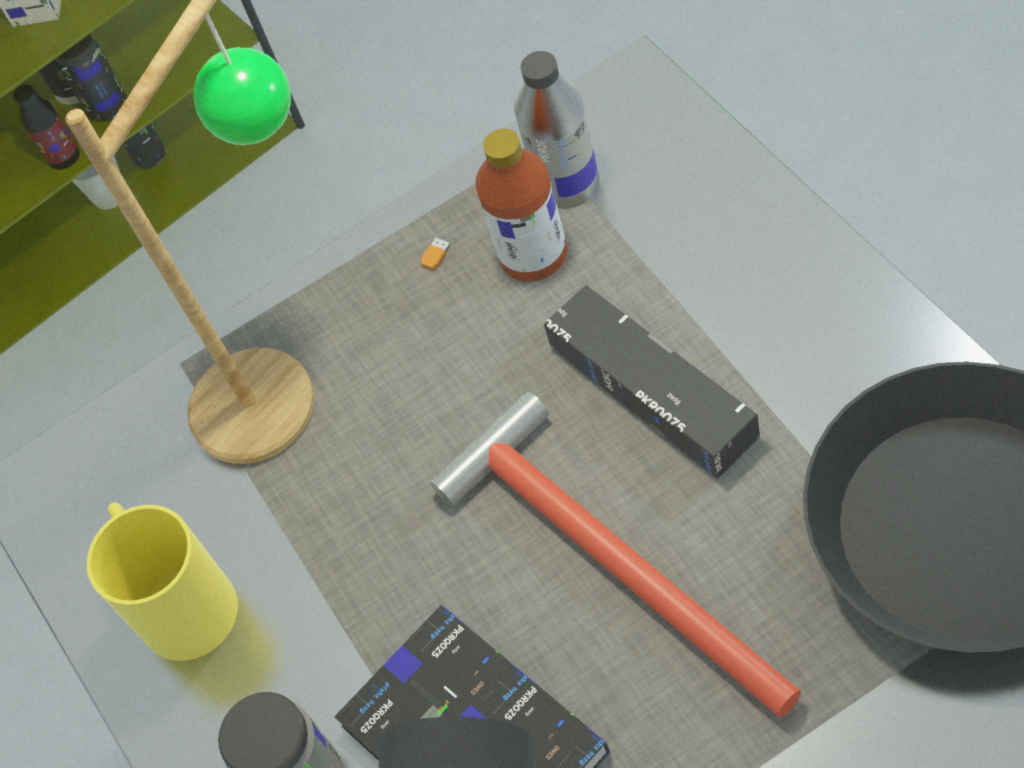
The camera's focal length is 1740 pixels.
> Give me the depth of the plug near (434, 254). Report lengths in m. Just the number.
1.53
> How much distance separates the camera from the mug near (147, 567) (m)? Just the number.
1.39
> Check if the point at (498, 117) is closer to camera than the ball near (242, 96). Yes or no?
no
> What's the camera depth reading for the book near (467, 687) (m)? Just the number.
1.30
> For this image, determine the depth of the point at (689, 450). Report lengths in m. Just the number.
1.38
